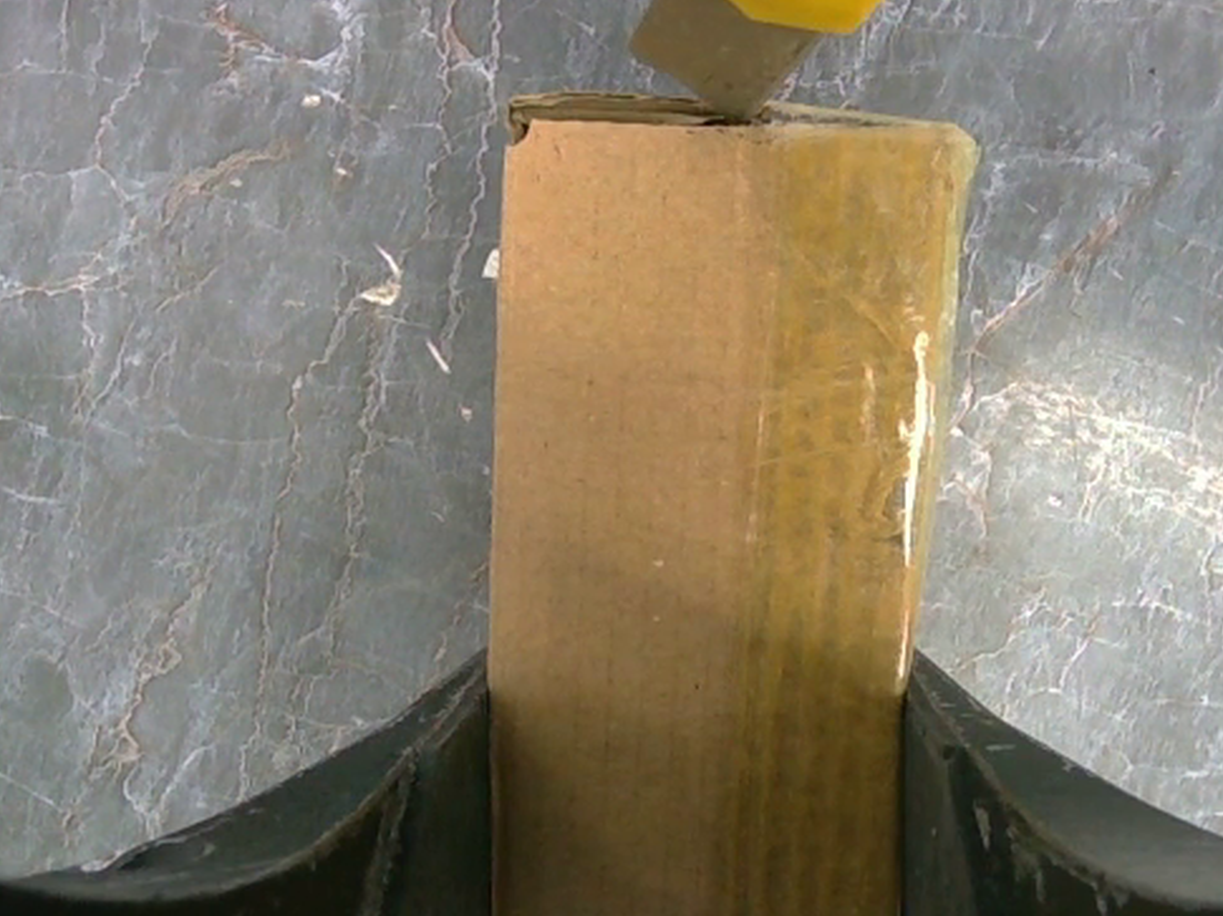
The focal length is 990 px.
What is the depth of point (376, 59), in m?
0.203
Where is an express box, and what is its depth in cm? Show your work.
Position in the image: (707, 563)
Edges: (489, 615), (912, 636)
Size in the image = sqrt((912 - 489)^2 + (636 - 615)^2) = 424 px
Real size ≈ 5.1 cm
Distance = focal length * real size / size in the image = 990 * 5.1 / 424 = 11.9 cm
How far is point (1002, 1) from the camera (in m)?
0.199
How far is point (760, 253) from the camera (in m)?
0.113
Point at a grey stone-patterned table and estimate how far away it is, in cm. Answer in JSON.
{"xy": [165, 387], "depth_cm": 21.1}
